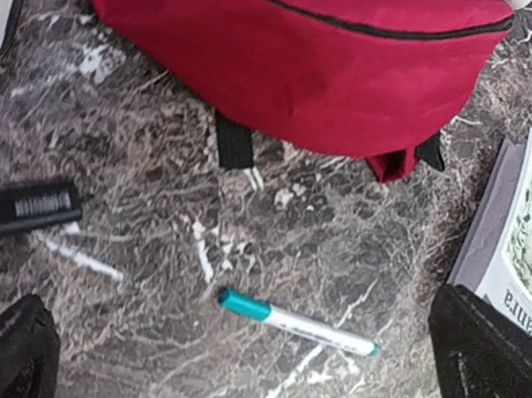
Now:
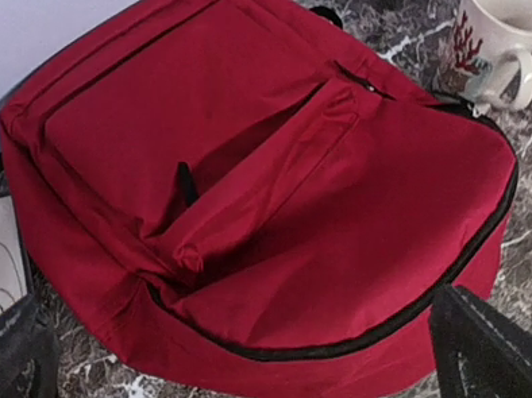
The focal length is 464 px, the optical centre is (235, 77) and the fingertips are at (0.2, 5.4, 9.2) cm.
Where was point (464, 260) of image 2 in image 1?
[467, 33]
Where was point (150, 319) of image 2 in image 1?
out of view
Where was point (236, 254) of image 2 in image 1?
out of view
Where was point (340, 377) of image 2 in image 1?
[335, 74]
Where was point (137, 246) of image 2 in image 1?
out of view
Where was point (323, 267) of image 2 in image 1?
out of view
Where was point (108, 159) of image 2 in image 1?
out of view
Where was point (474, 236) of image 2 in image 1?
[479, 26]
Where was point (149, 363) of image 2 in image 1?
[132, 17]
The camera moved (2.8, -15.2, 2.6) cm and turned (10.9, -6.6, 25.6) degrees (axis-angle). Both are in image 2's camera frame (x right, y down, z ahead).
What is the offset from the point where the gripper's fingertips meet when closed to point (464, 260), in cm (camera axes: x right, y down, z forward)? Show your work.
Match in image 1: (467, 33)
Lens distortion: too large to triangulate
Estimated depth ≈ 23.2 cm
Right of the camera ≈ 13.3 cm
Down from the camera ≈ 10.6 cm
Offset = (right, down, depth) - fingertips = (13.3, 10.6, 23.2) - (0.2, 5.4, 9.2) = (13.1, 5.2, 14.0) cm
If I closed now, would that point be between the fingertips? no
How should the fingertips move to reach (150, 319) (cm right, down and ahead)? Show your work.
Match in image 1: out of view, so can't triangulate
Estimated depth ≈ 27.8 cm
Right of the camera ≈ -5.7 cm
Down from the camera ≈ 16.2 cm
Offset = (right, down, depth) - fingertips = (-5.7, 16.2, 27.8) - (0.2, 5.4, 9.2) = (-5.9, 10.8, 18.6) cm
If I closed now, would that point be between the fingertips? no
